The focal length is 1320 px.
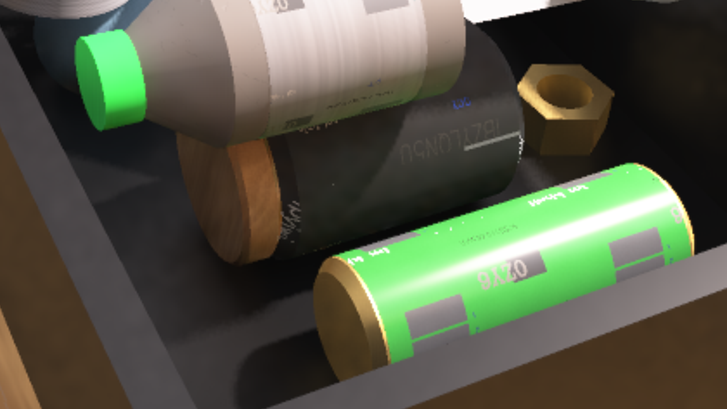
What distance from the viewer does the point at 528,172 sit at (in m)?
0.565

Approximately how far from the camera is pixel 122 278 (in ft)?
1.124

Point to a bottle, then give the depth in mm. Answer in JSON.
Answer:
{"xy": [283, 42], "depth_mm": 412}

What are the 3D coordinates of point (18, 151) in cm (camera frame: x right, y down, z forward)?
(-9.8, -1.5, 37.5)

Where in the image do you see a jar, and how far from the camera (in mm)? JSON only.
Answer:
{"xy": [360, 167], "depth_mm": 476}

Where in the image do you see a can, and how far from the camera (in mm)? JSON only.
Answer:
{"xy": [495, 266], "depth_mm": 450}

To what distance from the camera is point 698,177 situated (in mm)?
565

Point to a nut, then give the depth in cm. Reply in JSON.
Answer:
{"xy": [559, 123], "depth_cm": 56.2}

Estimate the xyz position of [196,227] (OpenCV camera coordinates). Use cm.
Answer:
(-6.6, 0.9, 52.5)

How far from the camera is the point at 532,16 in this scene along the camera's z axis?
64.8cm

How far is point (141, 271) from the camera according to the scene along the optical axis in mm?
506

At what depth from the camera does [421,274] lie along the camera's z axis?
1.451 ft

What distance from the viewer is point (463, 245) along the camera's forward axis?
45.3 centimetres

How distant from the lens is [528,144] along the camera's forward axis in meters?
0.578
